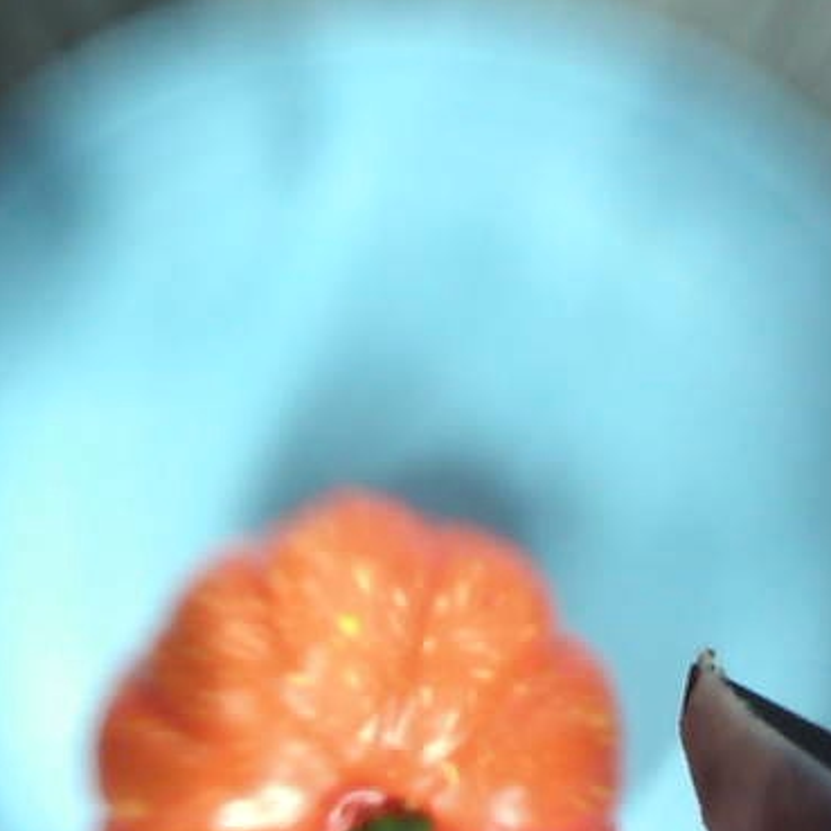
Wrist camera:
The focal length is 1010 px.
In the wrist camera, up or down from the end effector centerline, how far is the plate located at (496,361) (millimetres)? up by 28
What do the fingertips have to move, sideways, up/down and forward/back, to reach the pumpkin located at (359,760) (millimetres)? right by 3, down by 8, back by 3
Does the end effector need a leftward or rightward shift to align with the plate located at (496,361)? right
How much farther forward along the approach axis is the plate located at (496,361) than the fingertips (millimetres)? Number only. 69
